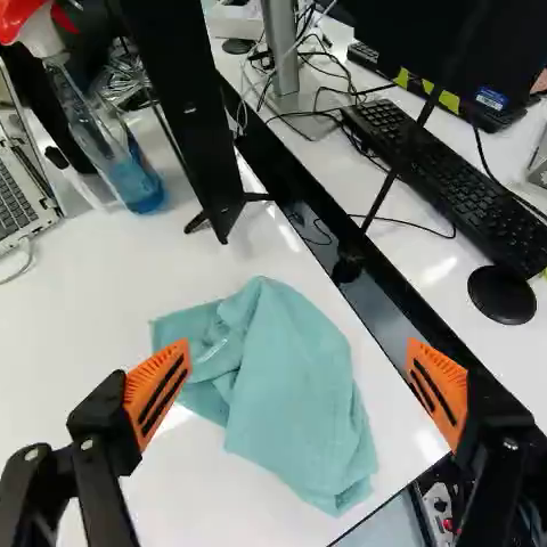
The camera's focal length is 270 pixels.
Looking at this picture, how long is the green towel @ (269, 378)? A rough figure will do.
About 28cm.
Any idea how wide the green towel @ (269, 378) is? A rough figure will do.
About 18cm.
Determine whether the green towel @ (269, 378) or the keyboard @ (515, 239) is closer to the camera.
The green towel.
